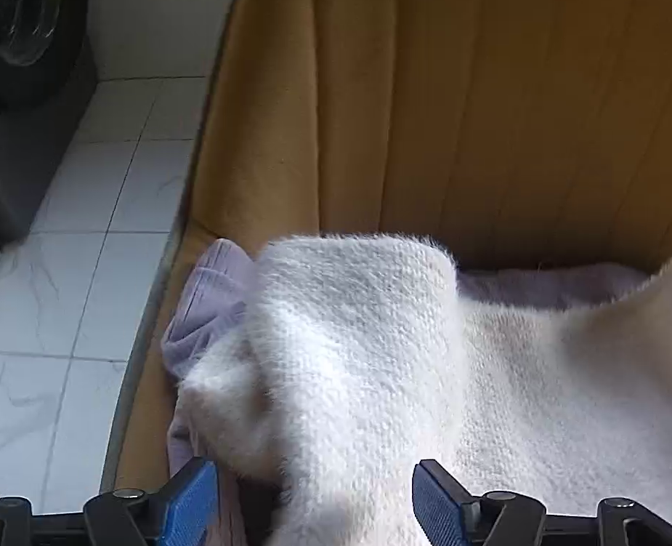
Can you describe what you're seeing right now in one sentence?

I see a fuzzy white knitted item and some purple fabric lying on a brownish-yellow padded seat, with a pale tiled floor to the left and my gripper fingers at the bottom.

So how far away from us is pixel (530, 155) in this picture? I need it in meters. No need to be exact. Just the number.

0.34

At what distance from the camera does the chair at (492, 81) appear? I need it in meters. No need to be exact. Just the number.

0.31

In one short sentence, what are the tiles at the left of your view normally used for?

They are normally used to cover a floor with a hard, easy-to-clean surface.

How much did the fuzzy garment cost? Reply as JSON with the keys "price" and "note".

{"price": null, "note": "I can't tell the price from the photo."}

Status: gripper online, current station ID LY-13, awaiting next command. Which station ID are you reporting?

Station ID LY-13.

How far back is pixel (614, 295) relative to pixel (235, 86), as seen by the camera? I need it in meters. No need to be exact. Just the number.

0.04

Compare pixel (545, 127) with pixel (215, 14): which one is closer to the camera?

pixel (545, 127)

